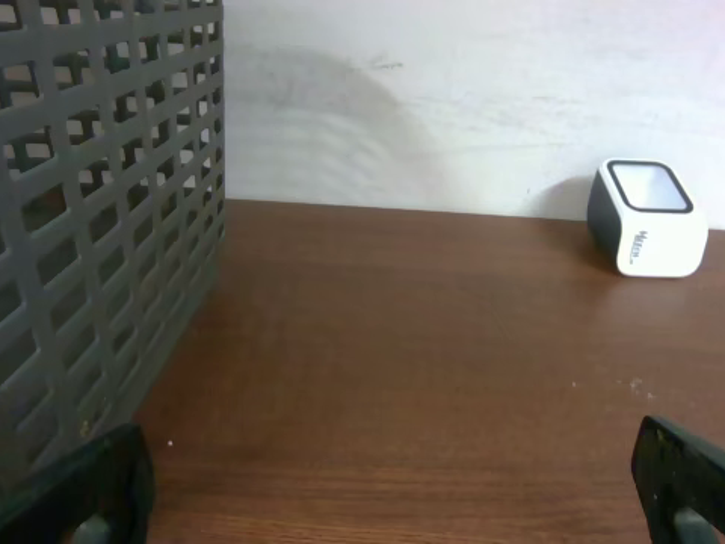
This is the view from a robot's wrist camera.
Which sits further from the lens, the surface at (242, 318) or the surface at (186, 62)? I'd go with the surface at (242, 318).
What's the straight distance from the surface at (539, 221) over to the scanner at (647, 221)? Just about 15.1 cm.
How far away does the scanner at (647, 221) sit from the point where this was shot? Its depth is about 46.1 cm.
Give the range difference of the surface at (539, 221) relative to the surface at (177, 514). Around 33.4 cm, I think.
Given the surface at (21, 121) and the surface at (712, 342), return the one closer to the camera. The nearer one is the surface at (21, 121).
